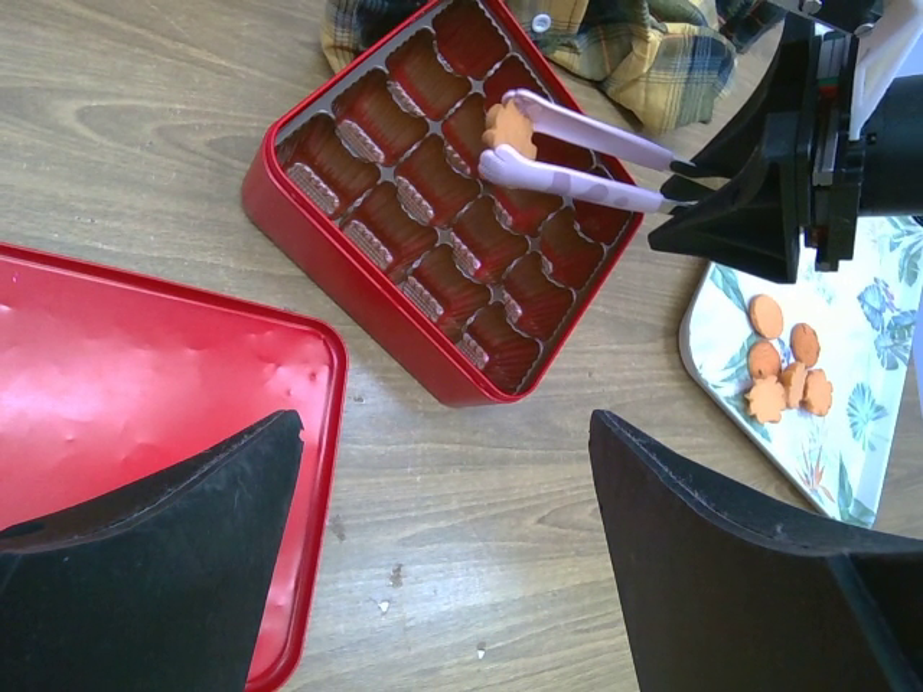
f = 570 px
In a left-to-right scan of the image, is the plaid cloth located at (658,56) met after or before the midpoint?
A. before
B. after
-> B
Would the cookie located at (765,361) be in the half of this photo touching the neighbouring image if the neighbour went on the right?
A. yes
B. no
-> A
